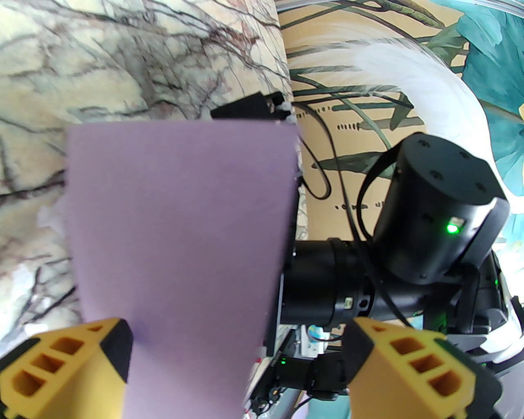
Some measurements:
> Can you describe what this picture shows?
A plain purple object fills the view between yellow and black gripper fingers, with a marbled surface on the left and black robot arm parts in front of a leafy printed backdrop on the right.
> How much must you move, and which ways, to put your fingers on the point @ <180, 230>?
Left 1.3 centimetres, up 3.2 centimetres, forward 1.6 centimetres
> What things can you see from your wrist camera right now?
I can see a flat-faced purple object, two yellow and black gripper fingers, black robot arm parts with cables, a marbled surface and a colourful printed backdrop with leaves.
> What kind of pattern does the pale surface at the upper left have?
Marble-like dark veins
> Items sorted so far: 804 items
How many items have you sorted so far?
804 items
